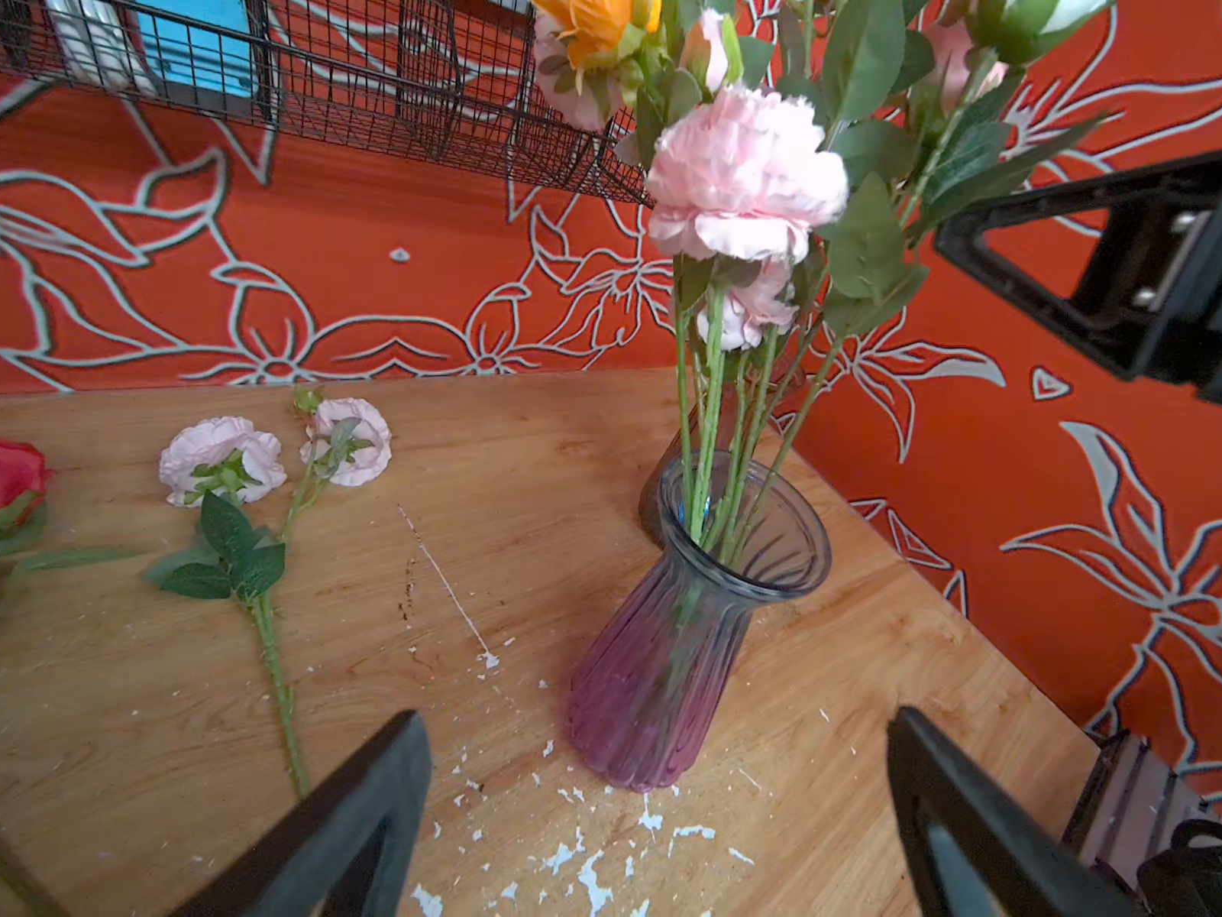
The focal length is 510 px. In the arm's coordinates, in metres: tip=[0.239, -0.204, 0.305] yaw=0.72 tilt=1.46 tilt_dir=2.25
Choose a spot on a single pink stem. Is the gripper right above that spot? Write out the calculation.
Single pink stem: at (273, 650)
Spot straight below the gripper: below the image
Gap right in the image: about -0.172 m
Gap up in the image: about 0.163 m
Image right, in the arm's axes = (cos(yaw), sin(yaw)) = (cos(0.72), sin(0.72)) = (0.752, 0.659)
Image up, in the arm's axes = (-sin(yaw), cos(yaw)) = (-0.659, 0.752)
Move = gap right * image right + gap up * image up = -0.172 * (0.752, 0.659) + 0.163 * (-0.659, 0.752) = (-0.237, 0.009) m
Goal = tip + move = (0.239, -0.204) + (-0.237, 0.009) = (0.002, -0.195) m
Length of the move = sqrt((-0.237)^2 + 0.009^2) = 0.237 m
Lined up (within 0.02 m)? 0.237 >= 0.02, so no
